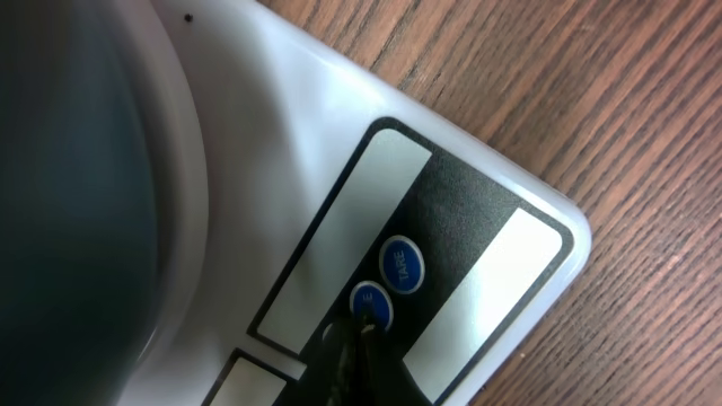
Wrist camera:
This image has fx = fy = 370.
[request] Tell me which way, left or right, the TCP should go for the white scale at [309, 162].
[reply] Left
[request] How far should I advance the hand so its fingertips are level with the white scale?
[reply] 1.2 cm
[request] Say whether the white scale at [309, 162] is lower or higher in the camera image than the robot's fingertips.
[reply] Higher
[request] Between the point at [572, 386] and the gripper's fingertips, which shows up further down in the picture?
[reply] The point at [572, 386]
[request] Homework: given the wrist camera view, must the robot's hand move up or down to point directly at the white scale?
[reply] Up
